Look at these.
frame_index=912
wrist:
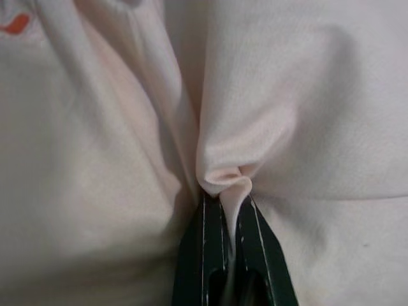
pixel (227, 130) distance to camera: 72 mm
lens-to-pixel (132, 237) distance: 77 mm
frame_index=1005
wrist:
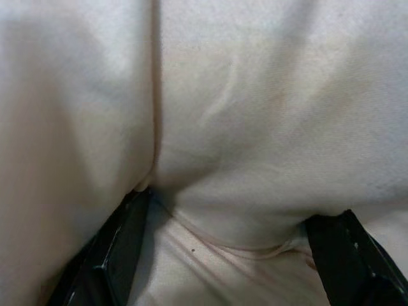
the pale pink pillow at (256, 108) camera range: 63 mm
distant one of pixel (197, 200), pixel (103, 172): Pixel (197, 200)
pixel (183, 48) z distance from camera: 61 mm
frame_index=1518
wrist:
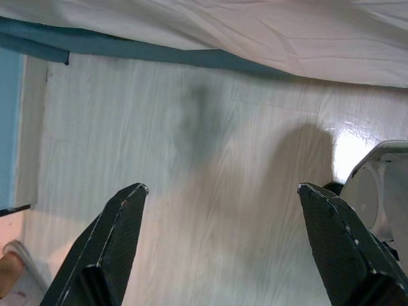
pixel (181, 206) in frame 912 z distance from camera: 82 mm
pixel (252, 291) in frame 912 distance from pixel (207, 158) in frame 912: 39 mm
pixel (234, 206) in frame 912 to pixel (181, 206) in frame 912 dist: 17 mm
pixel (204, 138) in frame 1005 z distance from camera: 69 mm
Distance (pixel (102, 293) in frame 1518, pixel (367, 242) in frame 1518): 75 mm
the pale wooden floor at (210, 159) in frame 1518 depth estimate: 630 mm
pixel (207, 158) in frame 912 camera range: 75 mm
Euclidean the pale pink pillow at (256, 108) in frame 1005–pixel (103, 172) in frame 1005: 41 mm
